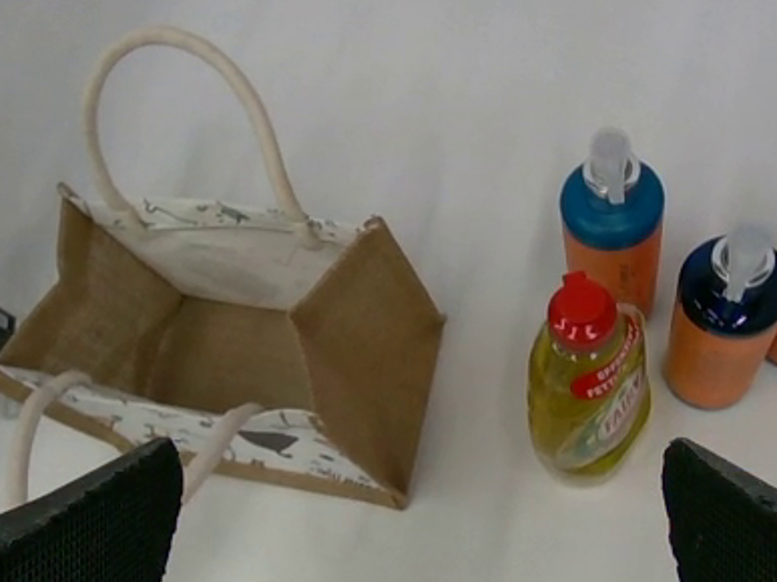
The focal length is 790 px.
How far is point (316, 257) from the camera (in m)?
0.484
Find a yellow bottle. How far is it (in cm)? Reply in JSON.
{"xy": [587, 370], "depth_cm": 35.6}
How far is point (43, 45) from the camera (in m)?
0.767
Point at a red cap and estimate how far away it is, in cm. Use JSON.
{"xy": [583, 306], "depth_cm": 33.0}
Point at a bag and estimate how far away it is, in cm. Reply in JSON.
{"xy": [199, 310], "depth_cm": 59.8}
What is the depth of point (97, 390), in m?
0.437
